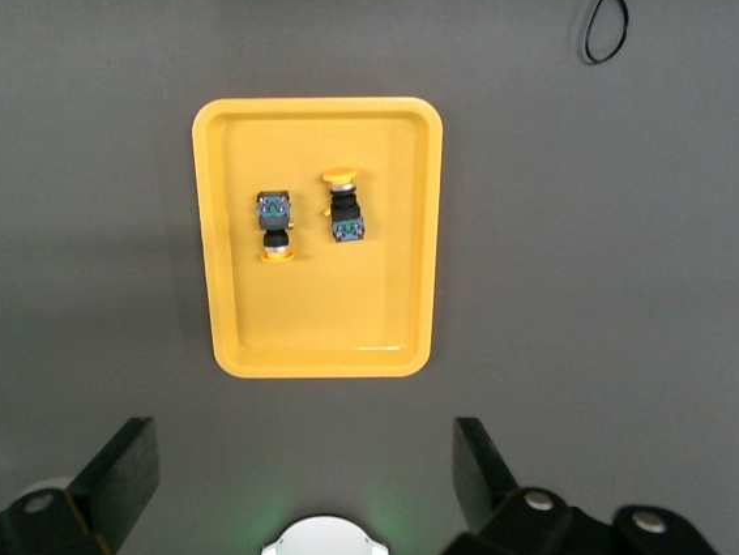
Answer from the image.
Prompt: Determine whether the mustard yellow tray at (x=341, y=308) is narrower than 10 cm. Yes or no?
Response: No.

Prompt: Report the depth value at the mustard yellow tray at (x=341, y=308). Answer in centimeters. Digits only.
Response: 63.5

